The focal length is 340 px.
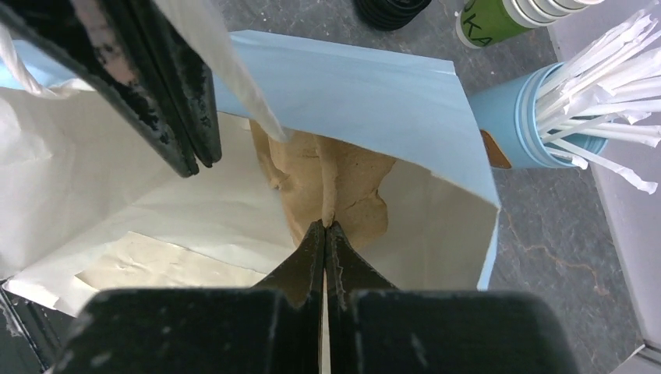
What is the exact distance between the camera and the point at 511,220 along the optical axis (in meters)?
0.50

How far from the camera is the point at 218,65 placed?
6.1 centimetres

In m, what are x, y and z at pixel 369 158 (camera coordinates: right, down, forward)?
(0.017, -0.012, 0.142)

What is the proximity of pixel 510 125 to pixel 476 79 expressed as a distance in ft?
0.55

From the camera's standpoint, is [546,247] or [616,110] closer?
[616,110]

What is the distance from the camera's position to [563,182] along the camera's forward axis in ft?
1.73

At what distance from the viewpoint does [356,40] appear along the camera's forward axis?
42.9 centimetres

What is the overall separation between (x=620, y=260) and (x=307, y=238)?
0.68 m

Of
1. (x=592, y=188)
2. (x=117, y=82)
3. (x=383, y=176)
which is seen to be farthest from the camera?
(x=592, y=188)

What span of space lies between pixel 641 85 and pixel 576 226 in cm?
29.8

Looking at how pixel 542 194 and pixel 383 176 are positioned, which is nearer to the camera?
pixel 383 176

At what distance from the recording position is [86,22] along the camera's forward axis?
4.5 cm

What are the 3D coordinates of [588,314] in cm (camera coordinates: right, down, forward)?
(42.8, 20.8, 55.0)

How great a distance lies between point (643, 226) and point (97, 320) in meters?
0.73

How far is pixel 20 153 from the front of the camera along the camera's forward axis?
0.16 metres

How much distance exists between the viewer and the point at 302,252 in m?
0.10

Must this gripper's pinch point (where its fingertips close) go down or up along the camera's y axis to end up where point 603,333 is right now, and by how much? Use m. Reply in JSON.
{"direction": "down", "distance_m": 0.228}

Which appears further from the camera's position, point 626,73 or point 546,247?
point 546,247

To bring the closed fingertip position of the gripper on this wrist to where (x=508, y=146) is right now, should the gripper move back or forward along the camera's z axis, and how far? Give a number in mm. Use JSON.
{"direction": "forward", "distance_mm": 205}

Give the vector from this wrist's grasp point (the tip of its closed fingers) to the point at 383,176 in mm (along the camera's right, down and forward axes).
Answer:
(27, -22, 6)

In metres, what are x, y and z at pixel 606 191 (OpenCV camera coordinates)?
(0.459, 0.005, 0.553)

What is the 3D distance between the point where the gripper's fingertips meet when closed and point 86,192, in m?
0.14

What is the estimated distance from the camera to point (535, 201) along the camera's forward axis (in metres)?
0.51

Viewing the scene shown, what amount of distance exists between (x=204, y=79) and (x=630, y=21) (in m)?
0.38

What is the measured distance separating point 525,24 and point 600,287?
0.46m

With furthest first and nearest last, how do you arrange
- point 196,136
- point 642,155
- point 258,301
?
point 642,155
point 196,136
point 258,301

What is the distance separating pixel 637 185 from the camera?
0.29m
